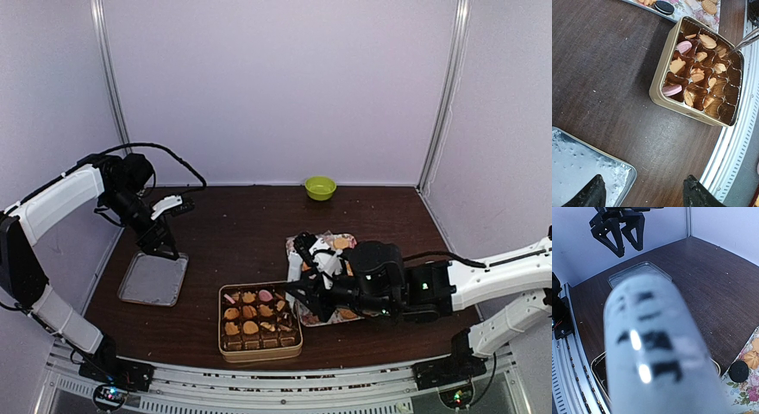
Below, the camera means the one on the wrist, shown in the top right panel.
**What is the depth gap between the gripper fingertips and the tin near (686, 110), along the approach direction only?**
15.4 cm

**Looking at the image, does the tin near (686, 110) sit to the right of the end effector?**
yes

